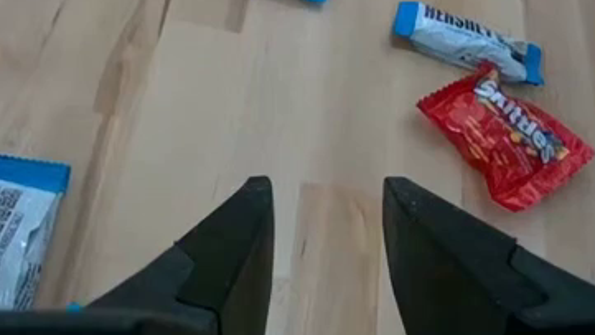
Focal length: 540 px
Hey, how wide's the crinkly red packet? Around 0.075 metres
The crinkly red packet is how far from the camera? Around 0.284 metres
